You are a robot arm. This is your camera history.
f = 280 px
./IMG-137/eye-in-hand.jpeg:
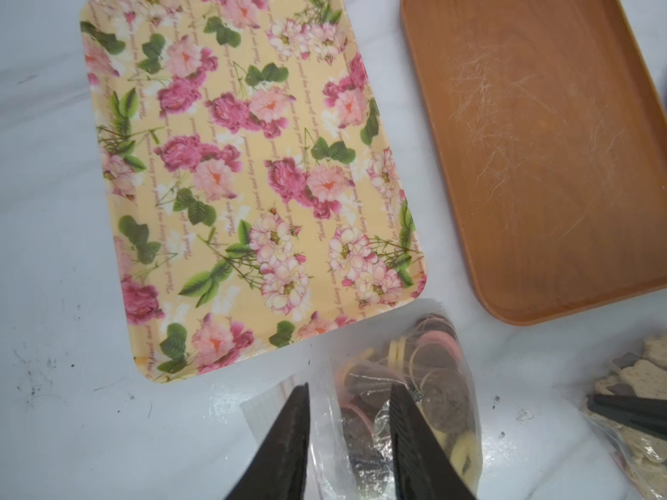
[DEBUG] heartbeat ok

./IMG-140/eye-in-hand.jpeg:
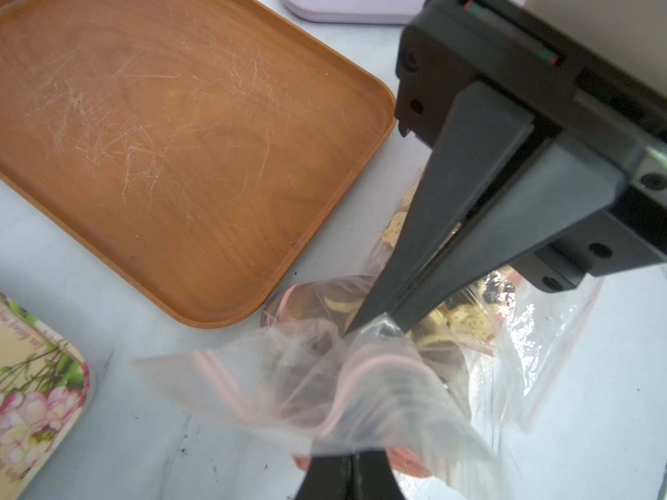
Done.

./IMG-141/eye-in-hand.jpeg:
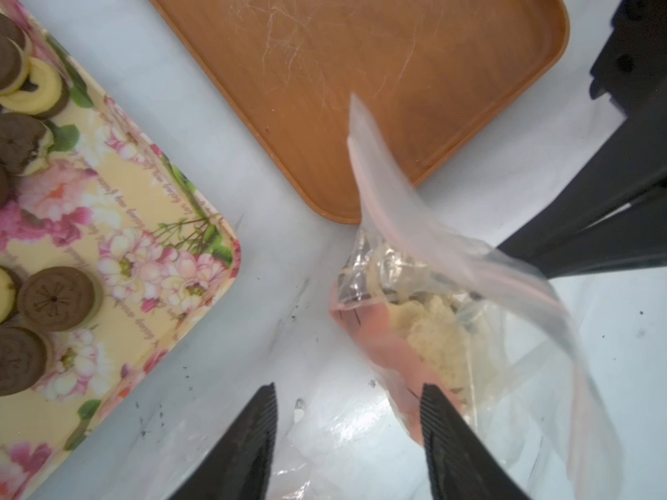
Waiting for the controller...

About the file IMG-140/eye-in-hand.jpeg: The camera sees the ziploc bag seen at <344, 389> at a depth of 7.2cm.
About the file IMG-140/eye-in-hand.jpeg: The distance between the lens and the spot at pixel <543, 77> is 7.0cm.
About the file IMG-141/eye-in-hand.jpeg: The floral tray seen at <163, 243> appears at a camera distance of 16.2cm.
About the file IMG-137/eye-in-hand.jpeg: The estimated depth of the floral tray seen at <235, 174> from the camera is 22.7cm.
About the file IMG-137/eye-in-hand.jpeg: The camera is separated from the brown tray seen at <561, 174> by 23.3cm.
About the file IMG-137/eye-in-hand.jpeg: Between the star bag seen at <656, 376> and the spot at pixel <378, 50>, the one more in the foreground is the star bag seen at <656, 376>.
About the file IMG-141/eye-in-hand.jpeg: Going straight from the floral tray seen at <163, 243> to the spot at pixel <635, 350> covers 30.4cm.
